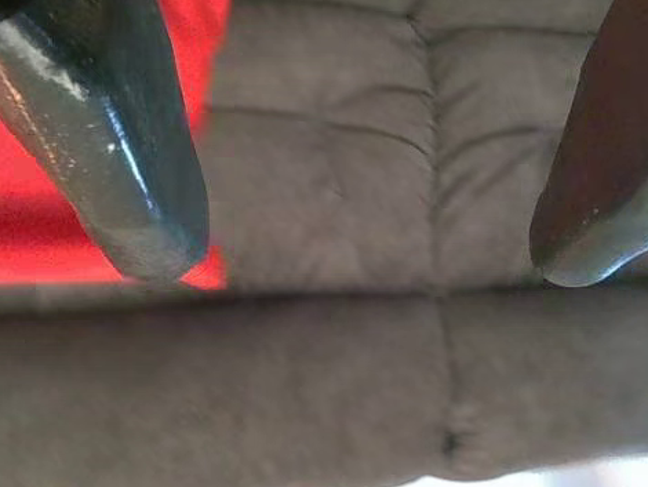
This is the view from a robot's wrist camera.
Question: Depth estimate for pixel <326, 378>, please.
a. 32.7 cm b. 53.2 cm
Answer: b.

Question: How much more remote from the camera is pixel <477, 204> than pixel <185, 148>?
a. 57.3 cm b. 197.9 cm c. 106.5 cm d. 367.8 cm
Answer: a.

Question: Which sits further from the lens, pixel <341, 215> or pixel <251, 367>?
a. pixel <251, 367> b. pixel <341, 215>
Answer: b.

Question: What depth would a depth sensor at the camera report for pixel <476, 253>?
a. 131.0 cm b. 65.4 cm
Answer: b.

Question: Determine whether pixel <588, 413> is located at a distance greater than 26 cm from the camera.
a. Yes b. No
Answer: a.

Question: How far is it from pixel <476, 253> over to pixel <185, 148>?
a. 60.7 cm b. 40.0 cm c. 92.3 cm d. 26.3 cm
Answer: a.

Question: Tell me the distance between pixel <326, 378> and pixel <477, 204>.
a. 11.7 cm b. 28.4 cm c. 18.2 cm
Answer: b.

